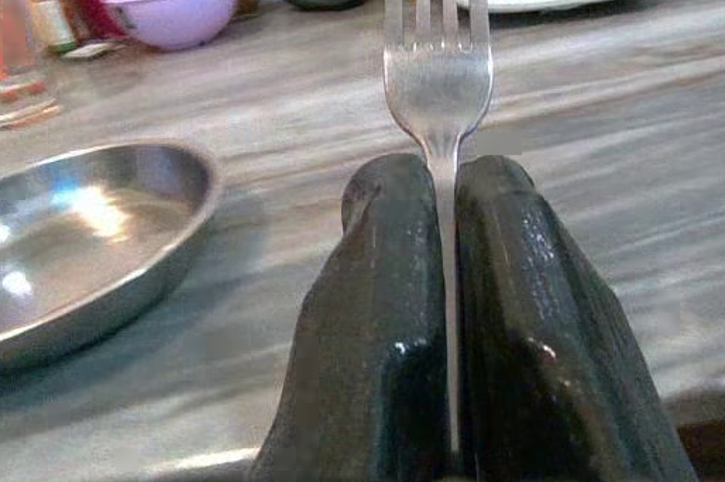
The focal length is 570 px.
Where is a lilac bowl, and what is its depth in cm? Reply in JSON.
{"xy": [178, 11], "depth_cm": 57.8}
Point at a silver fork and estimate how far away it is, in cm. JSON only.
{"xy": [439, 79], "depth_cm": 12.3}
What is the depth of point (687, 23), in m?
0.44
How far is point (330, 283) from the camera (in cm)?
6.8
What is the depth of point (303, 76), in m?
0.47
